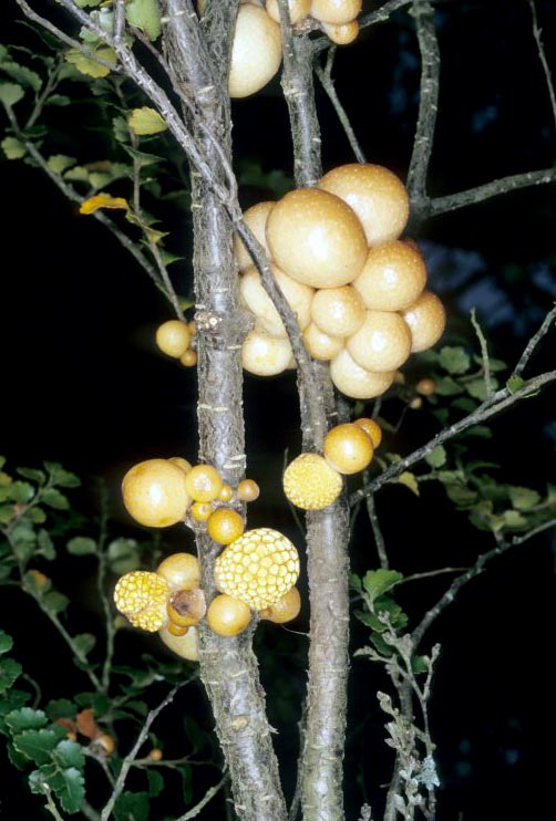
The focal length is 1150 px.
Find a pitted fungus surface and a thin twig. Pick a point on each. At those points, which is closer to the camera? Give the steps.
Pitted fungus surface: pixel (258, 568), depth ~ 36.8 cm
Thin twig: pixel (337, 103), depth ~ 45.6 cm
Compare the depths: 36.8 < 45.6
Closer: pitted fungus surface
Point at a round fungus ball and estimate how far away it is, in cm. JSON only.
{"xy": [316, 238], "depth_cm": 35.6}
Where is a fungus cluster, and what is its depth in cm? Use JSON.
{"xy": [341, 281], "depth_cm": 37.3}
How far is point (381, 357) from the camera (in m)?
0.382
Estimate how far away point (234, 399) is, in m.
0.382
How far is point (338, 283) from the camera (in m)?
0.373
